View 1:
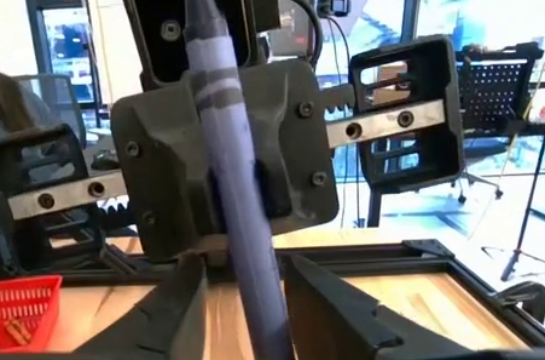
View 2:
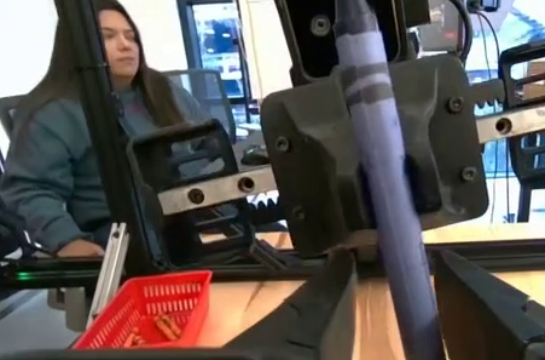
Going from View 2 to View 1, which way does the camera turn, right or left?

right

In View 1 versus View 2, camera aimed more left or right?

right

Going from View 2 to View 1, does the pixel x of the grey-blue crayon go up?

no

